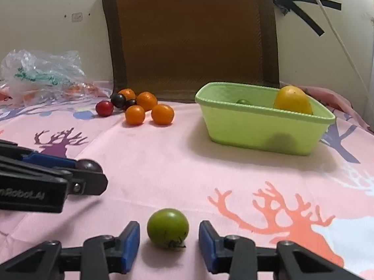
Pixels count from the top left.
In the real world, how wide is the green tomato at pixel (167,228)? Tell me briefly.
The green tomato at pixel (167,228): about 25 mm.
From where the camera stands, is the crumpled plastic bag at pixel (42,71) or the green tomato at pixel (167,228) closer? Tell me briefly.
Looks like the green tomato.
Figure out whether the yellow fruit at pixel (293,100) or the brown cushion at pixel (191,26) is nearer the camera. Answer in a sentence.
The yellow fruit is nearer.
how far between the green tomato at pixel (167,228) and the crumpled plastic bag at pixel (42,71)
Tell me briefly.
Estimated: 545 mm.
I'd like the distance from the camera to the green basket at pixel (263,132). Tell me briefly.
Around 255 mm.
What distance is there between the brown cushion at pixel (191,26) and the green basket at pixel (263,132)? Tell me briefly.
341 mm
